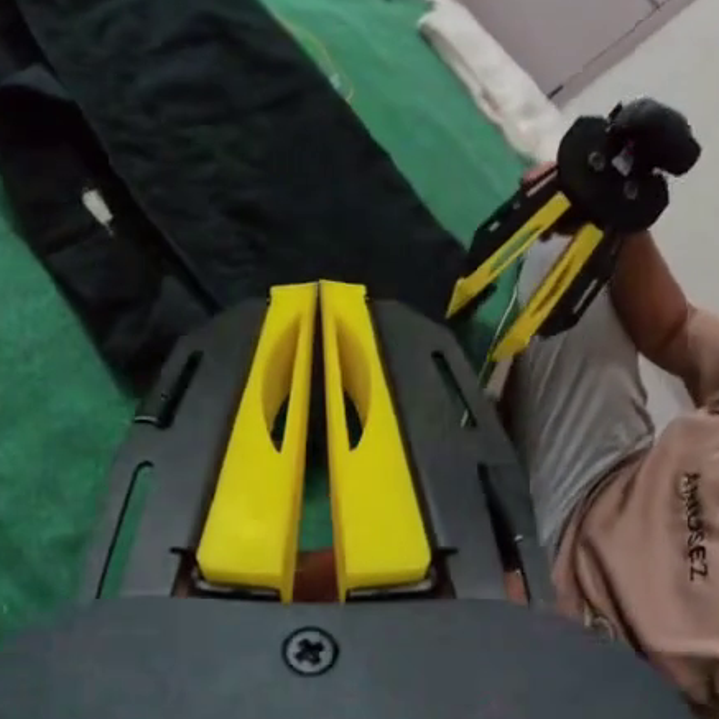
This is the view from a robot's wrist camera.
Of pixel (132, 377) and pixel (533, 410), the camera is farther from pixel (533, 410).
Of pixel (66, 379) and pixel (614, 74), nearest the camera position is pixel (66, 379).
From the look of it, pixel (97, 232) is twenty-nine centimetres from the camera.
